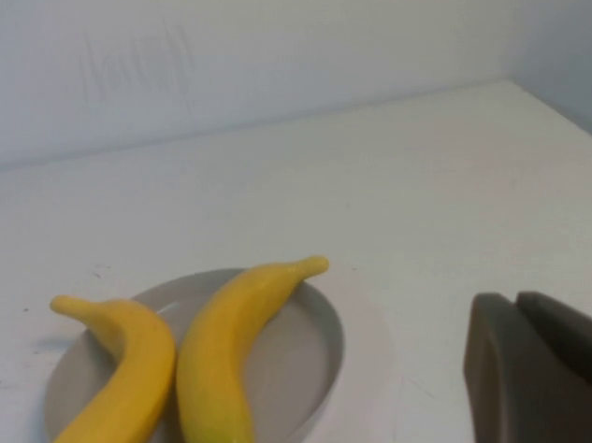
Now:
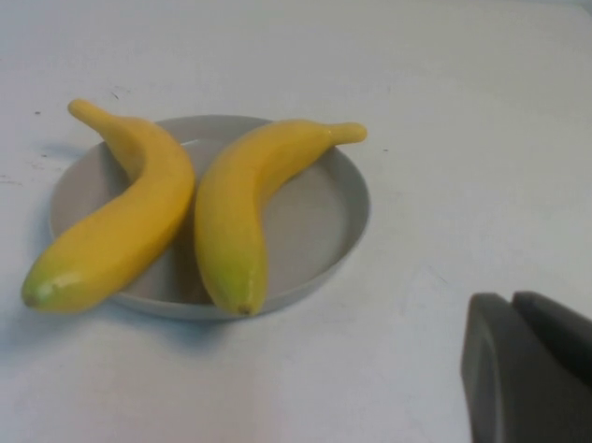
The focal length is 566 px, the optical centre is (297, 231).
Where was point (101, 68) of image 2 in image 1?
[80, 251]
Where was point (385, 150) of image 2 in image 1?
[353, 270]
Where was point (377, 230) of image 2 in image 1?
[357, 355]
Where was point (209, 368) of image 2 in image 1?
out of view
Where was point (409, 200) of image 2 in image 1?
[382, 317]
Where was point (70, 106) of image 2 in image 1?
[52, 303]
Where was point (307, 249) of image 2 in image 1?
[293, 392]
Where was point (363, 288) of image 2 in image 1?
[353, 421]
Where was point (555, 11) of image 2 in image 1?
[486, 96]
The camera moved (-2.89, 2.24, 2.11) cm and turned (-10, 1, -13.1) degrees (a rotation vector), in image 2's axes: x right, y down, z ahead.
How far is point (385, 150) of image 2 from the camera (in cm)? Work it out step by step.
Match in image 1: (353, 270)
Lens distortion: small
With the camera's turn undone = (353, 270) rotated by (10, -1, 13.1) degrees = (344, 182)
Parallax in x = 344 - 385 = -41 px
Pixels from centre = 344 - 297 = 47 px
Depth = (focal length * move right - pixels from centre * move ahead) / parallax = (566 * (-2.89) - 47 * 2.11) / (-41) = (-1635.74 - 99.17) / (-41) = -1734.91 / (-41) = 42.3 cm
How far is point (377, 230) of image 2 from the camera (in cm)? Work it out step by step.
Match in image 1: (357, 355)
Lens distortion: small
With the camera's turn undone = (357, 355) rotated by (10, -1, 13.1) degrees = (328, 264)
Parallax in x = 328 - 377 = -49 px
Pixels from centre = 328 - 297 = 31 px
Depth = (focal length * move right - pixels from centre * move ahead) / parallax = (566 * (-2.89) - 31 * 2.11) / (-49) = (-1635.74 - 65.41) / (-49) = -1701.15 / (-49) = 34.7 cm
